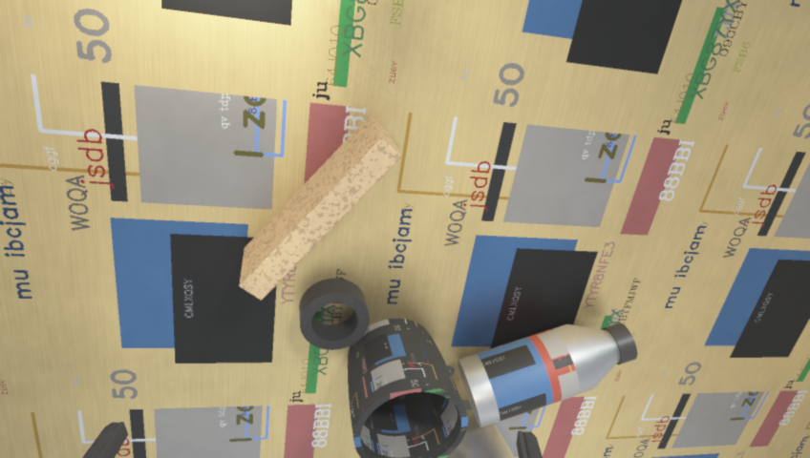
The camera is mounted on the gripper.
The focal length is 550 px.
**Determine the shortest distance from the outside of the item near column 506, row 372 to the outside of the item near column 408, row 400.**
roughly 1.3 centimetres

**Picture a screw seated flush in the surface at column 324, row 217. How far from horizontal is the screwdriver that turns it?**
roughly 90 deg

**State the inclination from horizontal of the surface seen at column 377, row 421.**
roughly 87 deg

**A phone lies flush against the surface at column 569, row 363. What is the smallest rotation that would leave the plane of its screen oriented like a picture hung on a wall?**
roughly 48 deg

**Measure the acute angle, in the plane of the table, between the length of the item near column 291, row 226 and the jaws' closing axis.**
roughly 44 deg

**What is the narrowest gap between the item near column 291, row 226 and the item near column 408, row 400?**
roughly 9.0 centimetres

